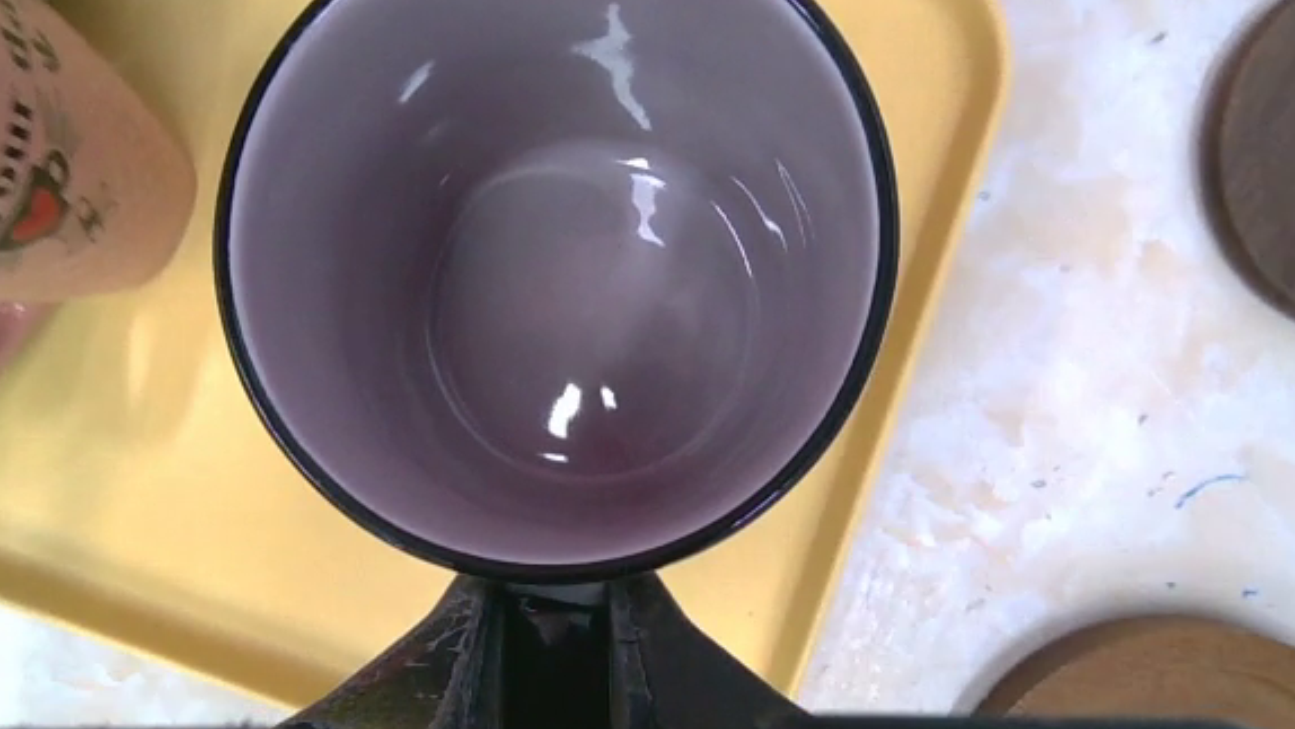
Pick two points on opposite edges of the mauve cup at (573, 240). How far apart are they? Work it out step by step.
Real span ≈ 8.8 cm
Edge pixels: (224, 240), (892, 240)
Span in pixels = 892 − 224 = 668 px
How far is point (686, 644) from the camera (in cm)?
10.1
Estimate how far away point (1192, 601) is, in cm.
21.3
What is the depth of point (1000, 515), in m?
0.21
